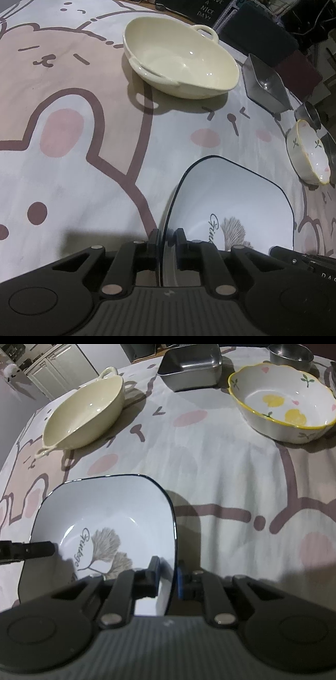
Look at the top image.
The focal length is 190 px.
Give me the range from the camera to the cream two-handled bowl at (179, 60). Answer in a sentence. From the viewpoint of this photo, the cream two-handled bowl at (179, 60) is 29.6 cm away.
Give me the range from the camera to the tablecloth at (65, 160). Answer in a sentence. From the viewpoint of this photo, the tablecloth at (65, 160) is 16.7 cm away.
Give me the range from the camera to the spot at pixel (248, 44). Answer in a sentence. From the viewpoint of this photo, the spot at pixel (248, 44) is 85.8 cm away.
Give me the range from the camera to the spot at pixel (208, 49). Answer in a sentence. From the viewpoint of this photo, the spot at pixel (208, 49) is 28.3 cm away.
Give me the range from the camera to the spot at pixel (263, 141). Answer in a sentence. From the viewpoint of this photo, the spot at pixel (263, 141) is 30.0 cm away.
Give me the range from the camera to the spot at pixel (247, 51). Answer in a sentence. From the viewpoint of this photo, the spot at pixel (247, 51) is 90.0 cm away.
